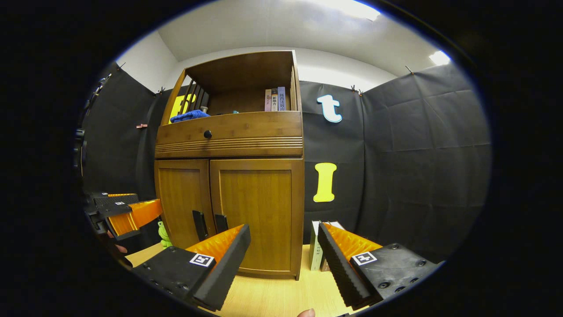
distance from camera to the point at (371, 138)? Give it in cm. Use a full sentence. Seen from the camera, the point at (371, 138) lies at a depth of 91.9 centimeters.
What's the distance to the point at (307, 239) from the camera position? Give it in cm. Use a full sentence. Measured from the camera, the point at (307, 239) is 88.6 centimeters away.
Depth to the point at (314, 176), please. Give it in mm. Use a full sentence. From where the picture was taken, the point at (314, 176) is about 932 millimeters away.
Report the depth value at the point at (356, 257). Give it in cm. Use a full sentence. The camera sees the point at (356, 257) at a depth of 6.1 centimeters.
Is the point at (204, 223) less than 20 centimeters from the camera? no
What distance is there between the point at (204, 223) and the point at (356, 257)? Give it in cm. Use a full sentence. The actual distance between the point at (204, 223) and the point at (356, 257) is close to 44.7 centimeters.
